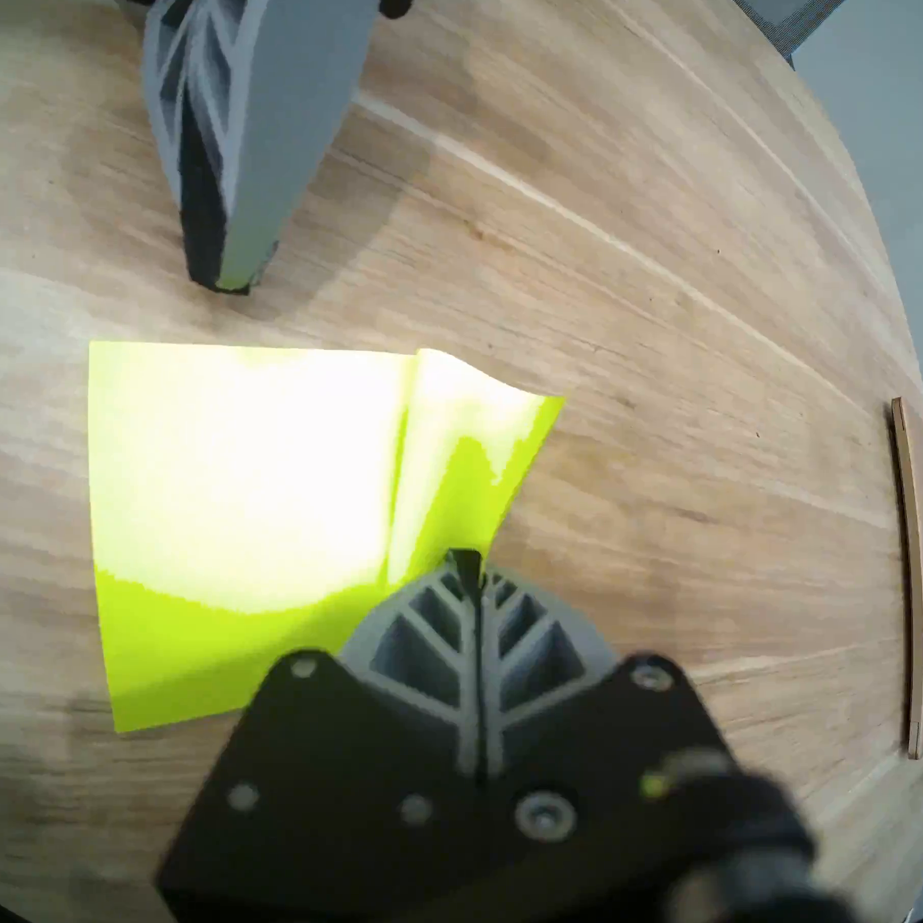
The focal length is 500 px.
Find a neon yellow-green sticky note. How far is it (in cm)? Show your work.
Pixel: (274, 488)
Edge pixels: (93, 535), (488, 546)
Size in the image = sqrt((488 - 93)^2 + (546 - 535)^2) = 395 px
Physical size ≈ 9.0 cm
Depth = focal length * physical size / size in the image = 500 * 9.0 / 395 = 11.4 cm
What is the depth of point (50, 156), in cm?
9.4
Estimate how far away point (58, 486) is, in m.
0.087
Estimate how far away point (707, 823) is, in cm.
4.1
